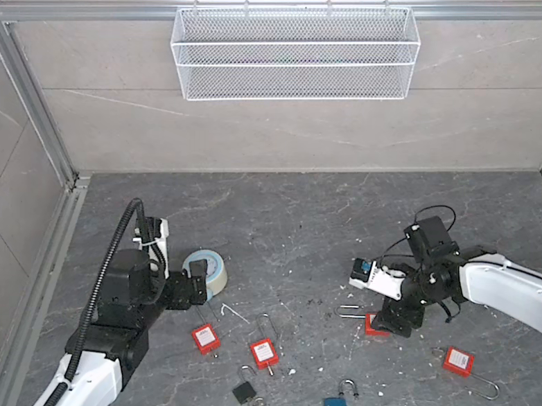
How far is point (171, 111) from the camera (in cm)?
113.5
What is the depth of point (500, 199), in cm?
119.5
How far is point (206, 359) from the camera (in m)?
0.931
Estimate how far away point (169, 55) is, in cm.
87.3
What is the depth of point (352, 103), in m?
1.113
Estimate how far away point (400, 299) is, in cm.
85.9
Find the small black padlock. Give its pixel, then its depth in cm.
(245, 391), 89.3 cm
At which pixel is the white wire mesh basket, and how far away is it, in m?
(377, 52), 0.919 m
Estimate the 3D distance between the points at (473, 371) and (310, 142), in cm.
61.4
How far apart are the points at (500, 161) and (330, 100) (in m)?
0.474
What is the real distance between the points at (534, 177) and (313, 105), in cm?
58.6
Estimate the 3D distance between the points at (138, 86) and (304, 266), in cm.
52.1
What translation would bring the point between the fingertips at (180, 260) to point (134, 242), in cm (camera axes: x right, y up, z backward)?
-4.2, 3.7, 12.2
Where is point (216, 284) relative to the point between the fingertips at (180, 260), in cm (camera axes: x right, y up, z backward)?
4.3, -5.7, -12.8
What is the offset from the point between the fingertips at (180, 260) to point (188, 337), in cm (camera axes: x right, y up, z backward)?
-0.5, -15.3, -9.9
